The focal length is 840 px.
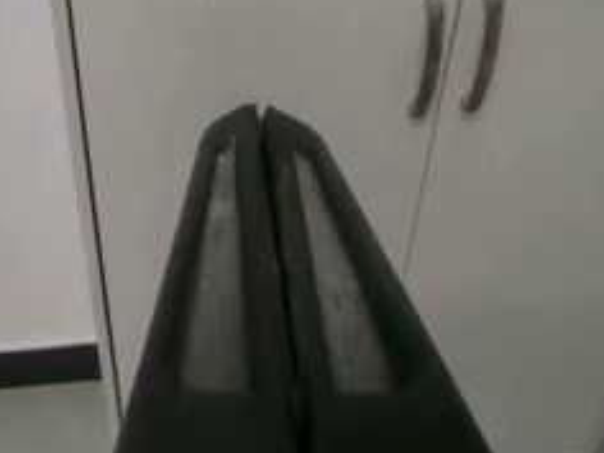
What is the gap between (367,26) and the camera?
502mm

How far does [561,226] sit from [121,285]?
1.098 ft

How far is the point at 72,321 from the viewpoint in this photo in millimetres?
1002

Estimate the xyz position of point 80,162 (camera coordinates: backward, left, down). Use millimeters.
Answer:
(-509, 139, -40)

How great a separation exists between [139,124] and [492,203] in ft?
0.900

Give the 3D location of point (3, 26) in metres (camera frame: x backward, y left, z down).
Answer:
(-0.725, 0.271, -0.181)

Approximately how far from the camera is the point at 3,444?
1000 mm

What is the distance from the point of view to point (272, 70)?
0.506 m

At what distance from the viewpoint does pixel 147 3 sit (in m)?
0.450

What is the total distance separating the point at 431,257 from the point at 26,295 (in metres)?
0.520

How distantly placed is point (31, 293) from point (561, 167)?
0.618 meters

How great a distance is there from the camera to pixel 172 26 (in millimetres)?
465

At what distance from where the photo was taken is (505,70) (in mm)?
553

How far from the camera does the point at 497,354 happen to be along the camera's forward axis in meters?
0.771

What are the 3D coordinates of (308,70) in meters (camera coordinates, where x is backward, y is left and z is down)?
(-0.513, -0.002, -0.096)

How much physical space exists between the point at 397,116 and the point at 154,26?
0.581 ft

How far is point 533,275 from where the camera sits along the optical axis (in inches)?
27.74
